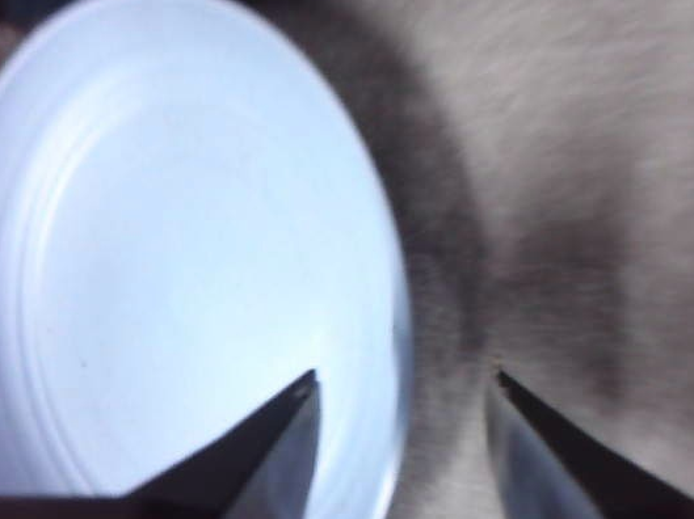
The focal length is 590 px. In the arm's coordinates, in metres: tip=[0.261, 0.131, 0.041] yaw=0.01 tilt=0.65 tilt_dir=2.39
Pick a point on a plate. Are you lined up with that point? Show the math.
Plate: at (188, 245)
Going straight down, the gripper lands at: (472, 392)
Error right in the image ≈ -0.094 m
Error up in the image ≈ 0.041 m
Image right, in the arm's axes = (cos(yaw), sin(yaw)) = (cos(0.01), sin(0.01)) = (1.000, 0.010)
Image up, in the arm's axes = (-sin(yaw), cos(yaw)) = (-0.010, 1.000)
Move = error right × image right + error up × image up = -0.094 × (1.000, 0.010) + 0.041 × (-0.010, 1.000) = (-0.094, 0.040) m
Target = tip + move = (0.261, 0.131) + (-0.094, 0.040) = (0.167, 0.171) m
Length of the move = √((-0.094)² + 0.040²) = 0.102 m
Lined up (within 0.02 m)? 0.102 ≥ 0.02, so no
